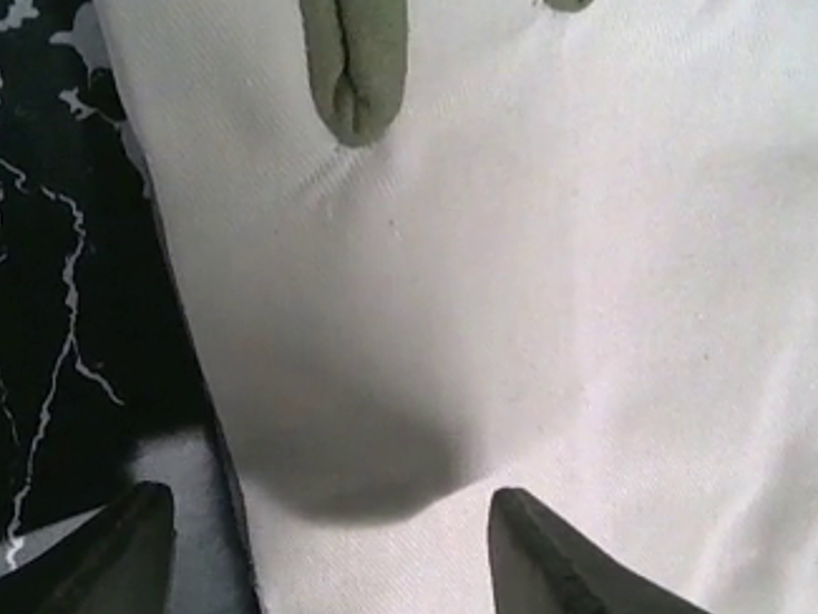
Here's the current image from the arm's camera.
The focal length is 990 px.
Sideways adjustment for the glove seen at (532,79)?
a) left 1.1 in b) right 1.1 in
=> b) right 1.1 in
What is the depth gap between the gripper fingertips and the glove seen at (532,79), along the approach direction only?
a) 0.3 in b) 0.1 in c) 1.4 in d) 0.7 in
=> c) 1.4 in
